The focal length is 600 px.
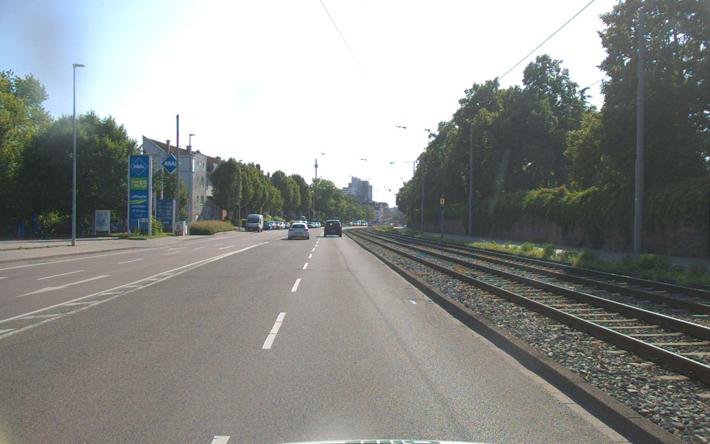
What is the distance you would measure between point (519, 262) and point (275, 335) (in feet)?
60.3

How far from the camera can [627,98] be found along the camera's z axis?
1243 inches

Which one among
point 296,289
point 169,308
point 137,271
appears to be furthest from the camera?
point 137,271

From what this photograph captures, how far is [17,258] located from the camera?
82.4 feet

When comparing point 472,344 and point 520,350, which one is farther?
point 472,344

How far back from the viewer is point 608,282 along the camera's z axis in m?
16.5

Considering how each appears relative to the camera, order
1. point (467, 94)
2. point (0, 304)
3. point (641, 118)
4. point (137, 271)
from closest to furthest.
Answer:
point (0, 304)
point (137, 271)
point (641, 118)
point (467, 94)

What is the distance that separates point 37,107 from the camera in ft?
208

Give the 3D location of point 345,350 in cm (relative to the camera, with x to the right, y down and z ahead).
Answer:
(-18, 150, 714)

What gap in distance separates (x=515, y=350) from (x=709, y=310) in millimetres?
5670

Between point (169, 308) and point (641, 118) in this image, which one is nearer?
point (169, 308)

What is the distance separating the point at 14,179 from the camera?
55684mm

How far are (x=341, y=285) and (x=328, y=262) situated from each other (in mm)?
8056

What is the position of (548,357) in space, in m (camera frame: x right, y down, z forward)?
(2.03, 1.44, 6.48)

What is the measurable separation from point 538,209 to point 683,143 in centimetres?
1334

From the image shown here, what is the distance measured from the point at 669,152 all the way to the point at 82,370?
27045 mm

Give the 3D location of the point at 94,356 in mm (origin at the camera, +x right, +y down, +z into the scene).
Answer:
(-2987, 1469, 6691)

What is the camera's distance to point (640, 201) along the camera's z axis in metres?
27.0

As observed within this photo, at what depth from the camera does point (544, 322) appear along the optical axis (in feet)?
30.4

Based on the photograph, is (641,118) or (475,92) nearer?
(641,118)

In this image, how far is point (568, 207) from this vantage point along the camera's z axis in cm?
3524

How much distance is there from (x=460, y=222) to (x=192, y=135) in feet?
98.4

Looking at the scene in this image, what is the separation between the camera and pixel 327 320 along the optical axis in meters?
9.22
